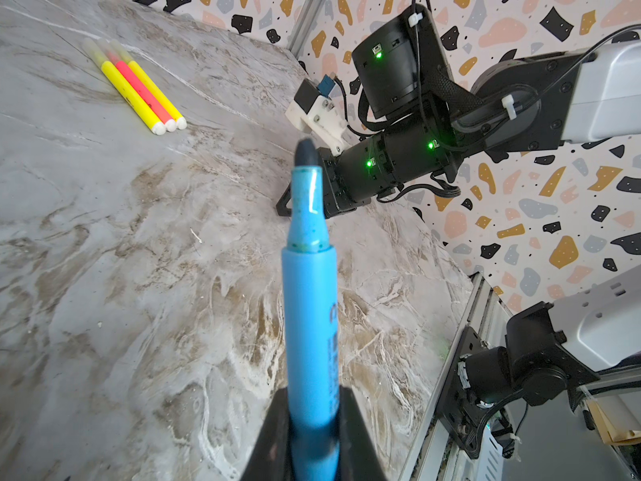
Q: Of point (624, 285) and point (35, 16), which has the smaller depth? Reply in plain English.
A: For point (624, 285) versus point (35, 16), closer to the camera is point (624, 285).
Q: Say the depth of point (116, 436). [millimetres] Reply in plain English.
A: In camera coordinates, point (116, 436) has a depth of 172 millimetres.
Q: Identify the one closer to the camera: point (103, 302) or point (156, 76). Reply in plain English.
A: Point (103, 302) and point (156, 76) differ in depth, and the closer of them is point (103, 302).
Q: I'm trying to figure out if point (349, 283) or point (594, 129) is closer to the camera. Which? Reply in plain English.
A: When point (349, 283) and point (594, 129) are compared by distance to the camera, the closer is point (594, 129).
